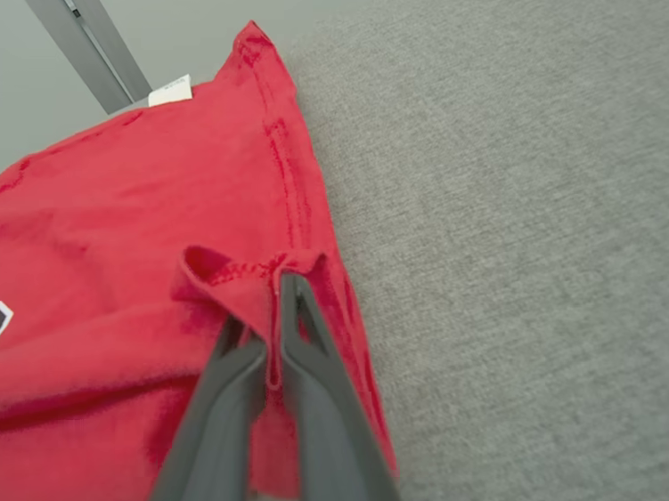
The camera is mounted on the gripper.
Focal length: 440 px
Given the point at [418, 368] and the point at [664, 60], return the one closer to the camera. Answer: The point at [418, 368]
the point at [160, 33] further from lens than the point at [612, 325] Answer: Yes
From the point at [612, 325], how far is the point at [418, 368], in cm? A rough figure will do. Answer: 5 cm
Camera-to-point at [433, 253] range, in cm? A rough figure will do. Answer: 14 cm
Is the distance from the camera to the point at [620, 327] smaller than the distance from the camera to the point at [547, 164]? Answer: Yes
